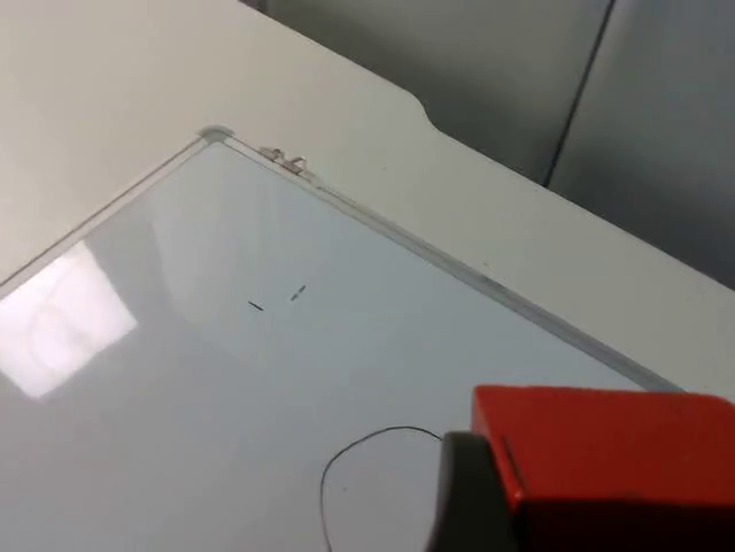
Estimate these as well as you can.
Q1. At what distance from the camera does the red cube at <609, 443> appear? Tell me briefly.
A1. Somewhere near 0.106 meters.

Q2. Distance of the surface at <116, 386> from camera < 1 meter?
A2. Yes

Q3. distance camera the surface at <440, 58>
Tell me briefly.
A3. I'd say 0.733 meters.

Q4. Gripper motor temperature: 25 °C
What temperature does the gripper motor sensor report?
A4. 25 °C

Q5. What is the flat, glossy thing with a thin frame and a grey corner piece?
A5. A whiteboard

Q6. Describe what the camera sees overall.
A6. A framed whiteboard lies on a white table, with a curved black line and two short dark marks on it. A red block and a dark gripper part are close to the camera at the lower right. Grey panels stand behind the table.

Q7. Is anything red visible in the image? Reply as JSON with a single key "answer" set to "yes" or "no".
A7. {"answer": "yes"}

